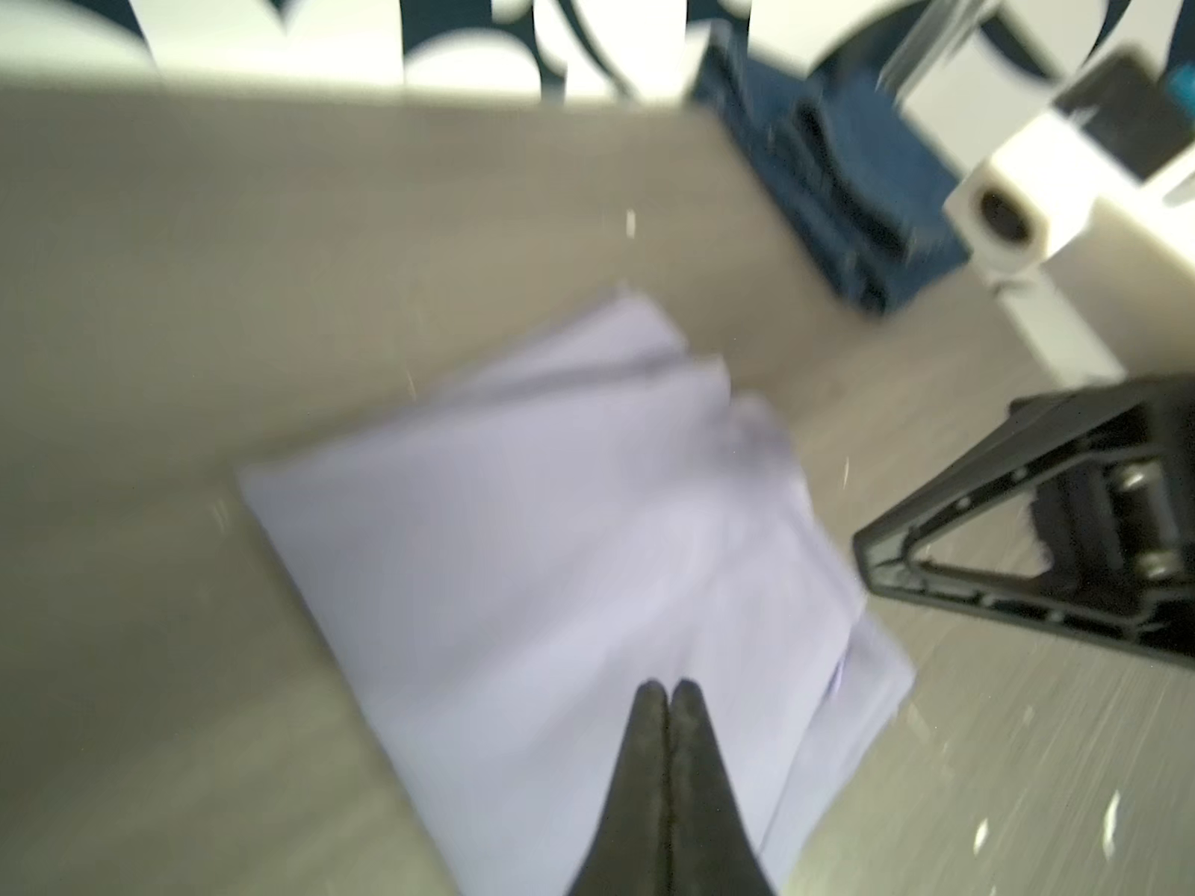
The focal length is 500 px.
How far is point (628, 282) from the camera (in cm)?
31.9
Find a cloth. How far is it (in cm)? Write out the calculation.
Location: (857, 181)
Endpoints: (774, 68), (931, 282)
Size in pixels = sqrt((931 - 774)^2 + (282 - 68)^2) = 265 px
True size: about 23.1 cm
Depth = focal length * true size / size in pixels = 500 * 23.1 / 265 = 43.6 cm
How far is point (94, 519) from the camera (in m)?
0.173
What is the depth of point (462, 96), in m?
0.327
